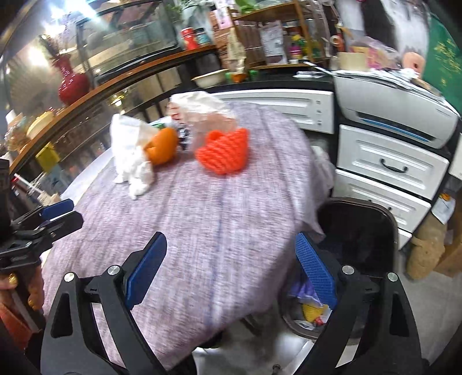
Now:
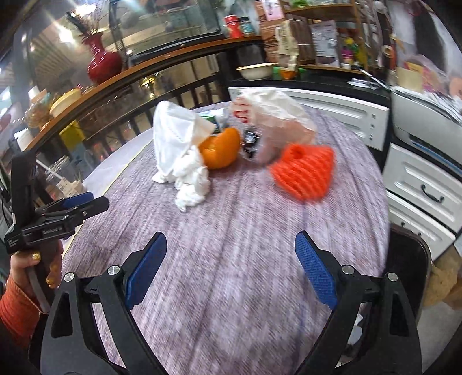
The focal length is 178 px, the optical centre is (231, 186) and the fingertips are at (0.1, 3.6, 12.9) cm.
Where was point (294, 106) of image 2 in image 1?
[216, 101]
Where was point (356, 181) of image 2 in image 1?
[277, 153]
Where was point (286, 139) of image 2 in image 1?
[211, 129]
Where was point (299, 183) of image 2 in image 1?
[216, 160]
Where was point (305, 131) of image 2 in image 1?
[227, 120]
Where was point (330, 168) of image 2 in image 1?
[244, 144]
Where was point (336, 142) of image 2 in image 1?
[266, 127]
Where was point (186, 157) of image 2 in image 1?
[133, 156]
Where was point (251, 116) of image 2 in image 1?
[181, 116]
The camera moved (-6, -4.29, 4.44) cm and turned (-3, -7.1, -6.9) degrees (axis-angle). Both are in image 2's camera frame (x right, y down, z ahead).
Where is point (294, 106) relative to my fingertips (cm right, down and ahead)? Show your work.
Same point in image 1: (216, 101)
Lens distortion: too large to triangulate
Depth by eye: about 20.6 cm
Right of the camera: about 8.2 cm
Down from the camera: about -10.6 cm
From the fingertips = (right, down, depth) - fingertips = (8.2, -10.6, 20.6) - (0.1, 3.6, 12.9) = (8.1, -14.2, 7.7) cm
Between the fingers? no
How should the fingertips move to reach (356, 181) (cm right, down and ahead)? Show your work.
Same point in image 1: (277, 153)
Lens distortion: too large to triangulate
Depth by eye: about 19.1 cm
Right of the camera: about 16.3 cm
Down from the camera: about -0.8 cm
From the fingertips = (right, down, depth) - fingertips = (16.3, -0.8, 19.1) - (0.1, 3.6, 12.9) = (16.2, -4.4, 6.2) cm
Between the fingers? no
